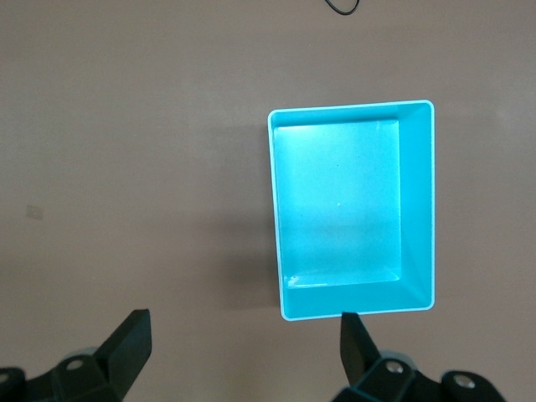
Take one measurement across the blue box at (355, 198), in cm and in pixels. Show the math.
Physical size ≈ 32.0 cm
Edge pixels: (350, 105), (363, 313)
Size in pixels = √((363 - 350)² + (313 - 105)²) = 208 px
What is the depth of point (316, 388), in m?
0.626
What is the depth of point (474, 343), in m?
0.620
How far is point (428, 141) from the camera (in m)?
0.477
